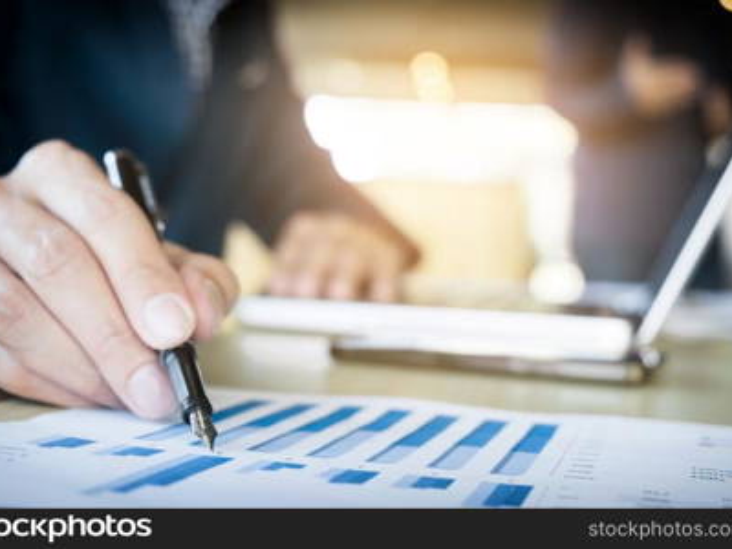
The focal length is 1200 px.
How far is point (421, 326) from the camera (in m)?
0.68
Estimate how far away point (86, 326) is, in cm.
47.7
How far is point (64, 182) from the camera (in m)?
0.50
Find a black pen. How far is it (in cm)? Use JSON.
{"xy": [185, 352], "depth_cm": 47.3}
